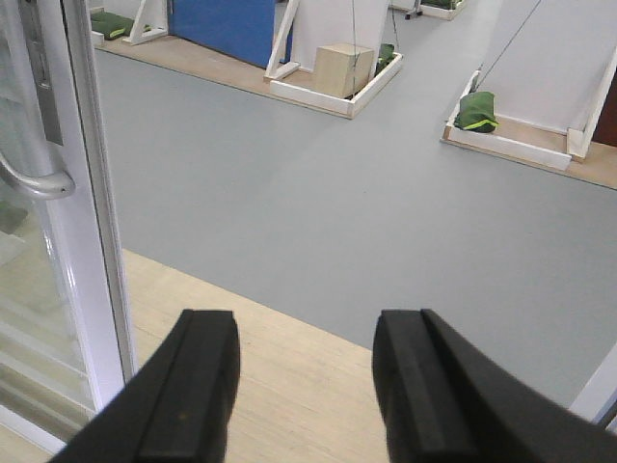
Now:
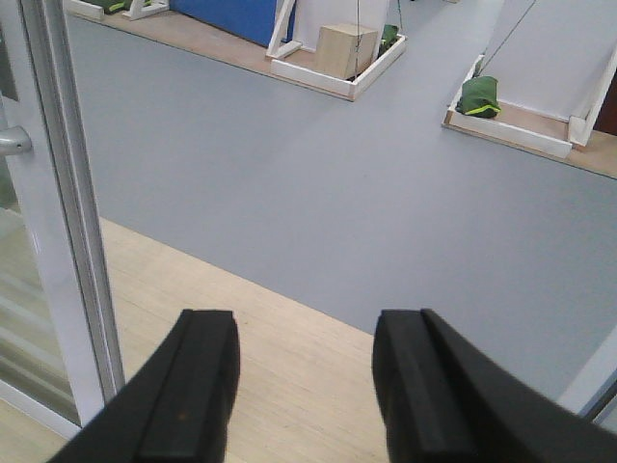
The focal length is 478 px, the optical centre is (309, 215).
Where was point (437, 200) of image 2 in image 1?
[438, 215]
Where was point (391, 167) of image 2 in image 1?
[392, 183]
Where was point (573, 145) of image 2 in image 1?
[572, 157]
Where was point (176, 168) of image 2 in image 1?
[178, 189]
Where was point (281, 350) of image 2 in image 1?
[285, 370]
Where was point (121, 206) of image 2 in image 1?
[123, 229]
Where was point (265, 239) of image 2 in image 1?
[267, 258]
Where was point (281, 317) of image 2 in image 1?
[284, 337]
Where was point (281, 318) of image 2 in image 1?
[285, 338]
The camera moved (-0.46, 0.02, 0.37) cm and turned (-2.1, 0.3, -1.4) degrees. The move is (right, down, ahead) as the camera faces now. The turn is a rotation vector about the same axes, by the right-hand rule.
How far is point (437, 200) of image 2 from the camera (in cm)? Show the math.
Match in image 1: (438, 215)
Lens distortion: small
Without the rotation = (438, 215) rotated by (2.1, -0.3, 1.4) degrees = (436, 201)
Parallax in x = 436 - 437 = -1 px, too small to triangulate
Depth by eye ≈ 214.8 cm
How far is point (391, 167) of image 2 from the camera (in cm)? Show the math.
Match in image 1: (392, 183)
Lens distortion: small
Without the rotation = (392, 183) rotated by (2.1, -0.3, 1.4) degrees = (391, 167)
Parallax in x = 391 - 391 = 0 px, too small to triangulate
Depth by eye ≈ 232.6 cm
